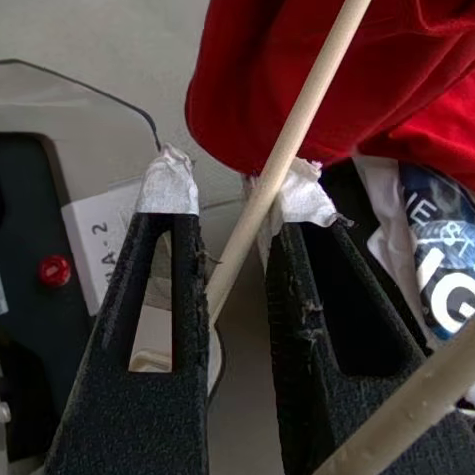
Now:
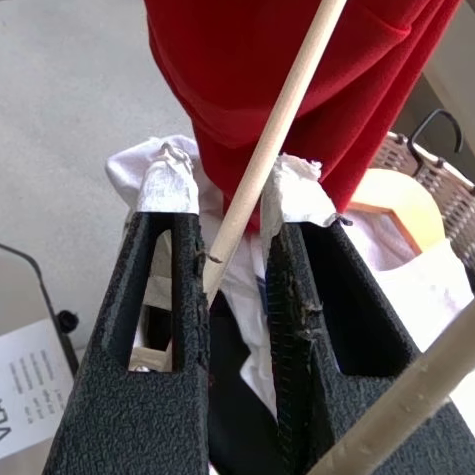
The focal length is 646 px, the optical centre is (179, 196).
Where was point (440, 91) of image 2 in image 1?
out of view
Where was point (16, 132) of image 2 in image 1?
out of view
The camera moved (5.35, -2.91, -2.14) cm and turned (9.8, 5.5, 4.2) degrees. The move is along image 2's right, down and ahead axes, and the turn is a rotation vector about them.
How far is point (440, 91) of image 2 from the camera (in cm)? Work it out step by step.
In image 1: out of view, so can't triangulate
Estimated depth: about 95.2 cm
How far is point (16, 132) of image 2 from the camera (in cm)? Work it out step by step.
In image 1: out of view, so can't triangulate
Estimated depth: about 98.1 cm
